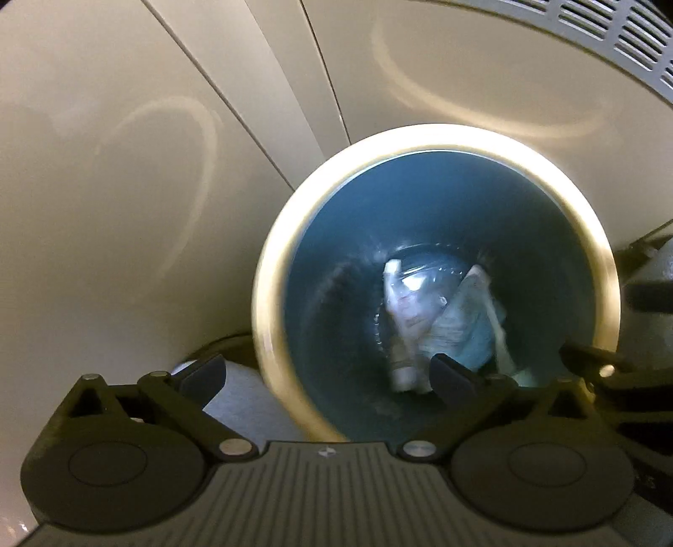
Can you tell how far the bin at (269, 295) is from the camera (cm)?
Answer: about 23.2 cm
Is the spot at (423, 50) nearer to the point the photo was taken from than the spot at (248, 159)?
Answer: yep
Checking: how far is the bin at (269, 295) from the spot at (521, 83) (cm)?
Answer: about 24.0 cm
Say the depth of the spot at (233, 304). (Unit: cm)
Answer: about 30.0 cm
Find the depth of the spot at (511, 44). (Unit: cm)
Answer: about 12.7 cm
Along the viewing direction, how far away is the spot at (521, 83) (cm)?
Answer: about 15.3 cm
Need depth of the spot at (344, 123) from the camera. (Unit: cm)
Answer: about 29.3 cm
How far is the spot at (320, 254) from where the picture was taken (cm)?
Answer: about 27.3 cm
